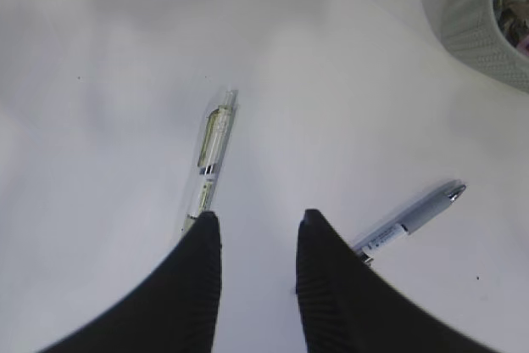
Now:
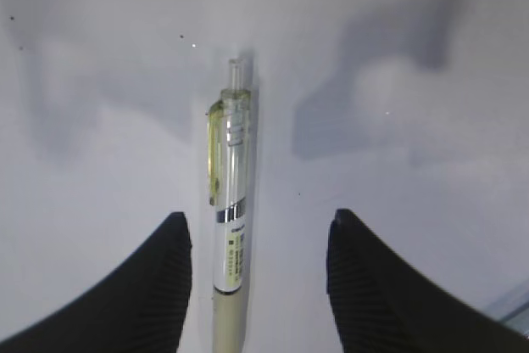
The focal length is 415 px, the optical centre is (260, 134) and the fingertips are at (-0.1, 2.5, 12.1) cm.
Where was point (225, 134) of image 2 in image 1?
[216, 125]
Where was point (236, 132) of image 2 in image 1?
[222, 126]
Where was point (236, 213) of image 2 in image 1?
[212, 170]
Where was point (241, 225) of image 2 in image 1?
[212, 178]
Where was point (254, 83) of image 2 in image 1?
[235, 105]
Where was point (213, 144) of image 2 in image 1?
[207, 133]
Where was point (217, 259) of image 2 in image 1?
[194, 196]
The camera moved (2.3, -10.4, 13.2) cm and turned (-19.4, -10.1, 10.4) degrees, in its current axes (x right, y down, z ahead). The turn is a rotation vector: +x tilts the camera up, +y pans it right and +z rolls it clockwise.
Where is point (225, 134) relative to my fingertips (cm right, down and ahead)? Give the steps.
In image 1: (216, 125)
Lens distortion: small
Without the rotation = (216, 125) rotated by (19.4, 10.1, -10.4) degrees = (275, -20)
Disparity in y = -20 - 134 = -154 px
Pixels from centre = -20 - 134 = -154 px
Depth = (focal length * move down - pixels from centre * move ahead) / disparity = (415 * (-10.4) - (-154) * 13.2) / (-154) = (-4316 - (-2032.8)) / (-154) = -2283.2 / (-154) = 14.8 cm
Right of the camera = (x - centre x) * depth / focal length = (225 - 260) * 14.8 / 415 = -1.2 cm
Down from the camera = (y - centre y) * depth / focal length = (134 - 134) * 14.8 / 415 = 0.0 cm
From the fingertips = (right, down, depth) - fingertips = (-1.2, 0.0, 14.8) - (-0.1, 2.5, 12.1) = (-1.1, -2.5, 2.7) cm
Would closing now pinch that exact spot? no
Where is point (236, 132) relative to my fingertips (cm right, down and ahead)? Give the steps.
In image 1: (222, 126)
Lens distortion: small
Without the rotation = (222, 126) rotated by (19.4, 10.1, -10.4) degrees = (281, -20)
Disparity in y = -20 - 132 = -152 px
Pixels from centre = -20 - 134 = -154 px
Depth = (focal length * move down - pixels from centre * move ahead) / disparity = (415 * (-10.4) - (-154) * 13.2) / (-152) = (-4316 - (-2032.8)) / (-152) = -2283.2 / (-152) = 15.0 cm
Right of the camera = (x - centre x) * depth / focal length = (236 - 260) * 15.0 / 415 = -0.9 cm
Down from the camera = (y - centre y) * depth / focal length = (132 - 134) * 15.0 / 415 = -0.1 cm
From the fingertips = (right, down, depth) - fingertips = (-0.9, -0.1, 15.0) - (-0.1, 2.5, 12.1) = (-0.8, -2.6, 2.9) cm
Would closing now pinch that exact spot? no
